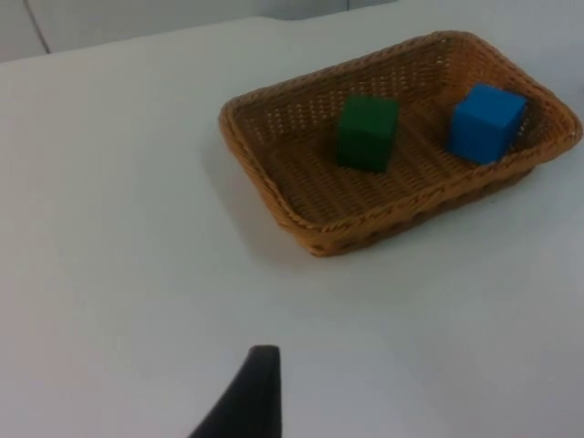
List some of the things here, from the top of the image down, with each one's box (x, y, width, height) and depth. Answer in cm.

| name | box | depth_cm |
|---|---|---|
| brown wicker basket | [220, 31, 362, 225] | 56.0 |
| blue cube | [447, 84, 80, 80] | 50.6 |
| green cube | [337, 96, 62, 76] | 50.2 |

